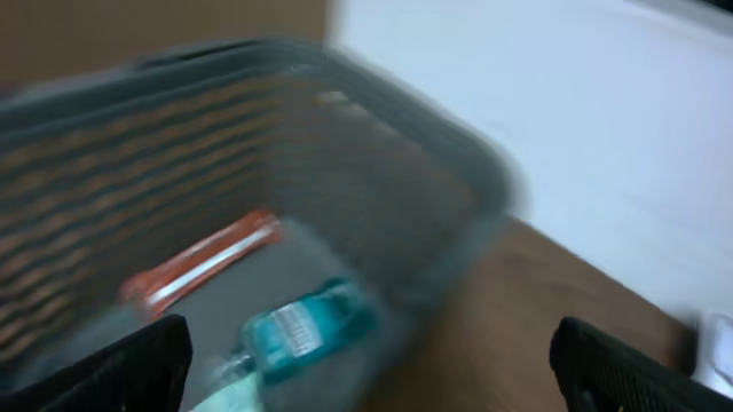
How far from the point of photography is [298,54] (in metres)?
0.37

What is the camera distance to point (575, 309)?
0.56m

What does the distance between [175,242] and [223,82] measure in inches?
7.39

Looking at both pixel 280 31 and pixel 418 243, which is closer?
pixel 418 243

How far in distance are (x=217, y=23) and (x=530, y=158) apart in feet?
1.70

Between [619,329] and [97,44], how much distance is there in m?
0.79

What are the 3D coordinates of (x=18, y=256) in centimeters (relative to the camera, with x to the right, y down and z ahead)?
(-28.1, 4.0, 29.6)

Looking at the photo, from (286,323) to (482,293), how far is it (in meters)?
0.30

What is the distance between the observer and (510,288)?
0.57m

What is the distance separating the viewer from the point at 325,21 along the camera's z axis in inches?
27.80

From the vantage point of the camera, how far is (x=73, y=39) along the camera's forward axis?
0.40m

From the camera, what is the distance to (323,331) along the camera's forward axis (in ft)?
1.32

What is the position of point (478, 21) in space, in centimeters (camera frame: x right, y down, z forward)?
(16.0, -27.3, 54.3)

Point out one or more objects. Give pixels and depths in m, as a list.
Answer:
- red-orange bar [202,262]: 0.447 m

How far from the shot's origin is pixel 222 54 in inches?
13.53

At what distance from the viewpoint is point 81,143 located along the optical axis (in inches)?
11.29

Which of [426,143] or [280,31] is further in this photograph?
[280,31]

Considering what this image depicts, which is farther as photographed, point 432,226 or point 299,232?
point 299,232
